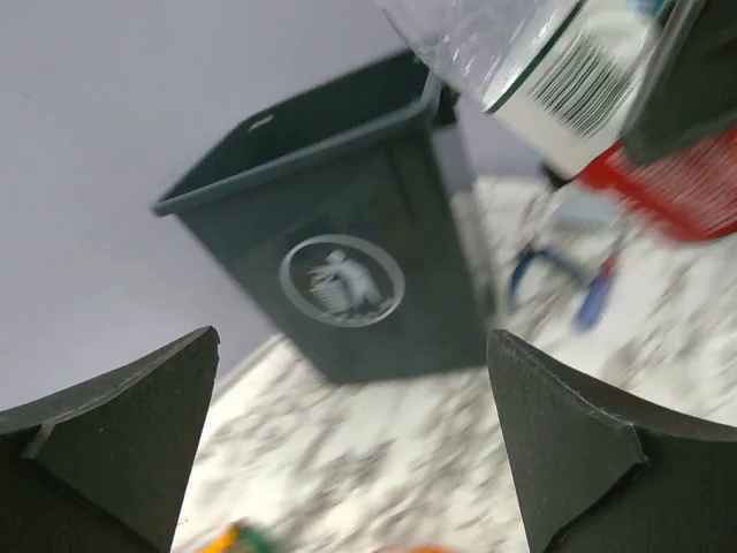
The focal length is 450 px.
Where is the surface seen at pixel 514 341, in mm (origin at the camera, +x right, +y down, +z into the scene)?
(40, 17, 128)

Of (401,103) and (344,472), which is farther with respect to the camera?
(401,103)

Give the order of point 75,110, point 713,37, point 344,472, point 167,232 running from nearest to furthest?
1. point 713,37
2. point 344,472
3. point 75,110
4. point 167,232

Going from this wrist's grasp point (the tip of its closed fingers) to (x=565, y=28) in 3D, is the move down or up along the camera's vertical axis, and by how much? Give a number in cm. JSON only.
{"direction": "up", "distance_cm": 9.4}

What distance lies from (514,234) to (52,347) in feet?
2.365

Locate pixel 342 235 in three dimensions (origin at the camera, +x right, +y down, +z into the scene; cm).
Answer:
(-2.9, -4.6, 44.5)

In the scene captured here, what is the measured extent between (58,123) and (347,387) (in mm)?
516

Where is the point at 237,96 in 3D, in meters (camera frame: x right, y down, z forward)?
(-0.213, -0.294, 0.711)

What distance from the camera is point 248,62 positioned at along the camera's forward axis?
27.85 inches

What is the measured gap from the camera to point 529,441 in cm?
11.0

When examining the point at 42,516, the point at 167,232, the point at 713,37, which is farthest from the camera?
the point at 167,232

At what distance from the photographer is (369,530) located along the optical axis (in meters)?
0.467

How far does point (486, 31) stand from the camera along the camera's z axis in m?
0.144

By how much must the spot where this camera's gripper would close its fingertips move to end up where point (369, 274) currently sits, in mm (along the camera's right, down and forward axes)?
(3, -27, 328)

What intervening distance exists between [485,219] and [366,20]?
0.426 meters

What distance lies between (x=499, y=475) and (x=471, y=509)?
0.045 m

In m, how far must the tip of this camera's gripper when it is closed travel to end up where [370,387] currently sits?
0.488

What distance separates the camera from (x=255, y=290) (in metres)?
0.529

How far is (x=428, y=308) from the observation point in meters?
0.501

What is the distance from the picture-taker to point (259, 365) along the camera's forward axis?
29.81 inches

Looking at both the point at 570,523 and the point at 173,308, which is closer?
the point at 570,523

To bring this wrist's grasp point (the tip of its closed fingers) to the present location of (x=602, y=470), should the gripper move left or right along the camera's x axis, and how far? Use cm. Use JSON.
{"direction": "right", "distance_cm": 4.6}

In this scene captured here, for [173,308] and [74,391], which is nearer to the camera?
[74,391]

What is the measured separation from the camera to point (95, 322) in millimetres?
656

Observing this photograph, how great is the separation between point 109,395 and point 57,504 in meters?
0.021

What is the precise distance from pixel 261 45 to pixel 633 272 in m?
0.648

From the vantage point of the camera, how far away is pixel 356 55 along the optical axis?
828 millimetres
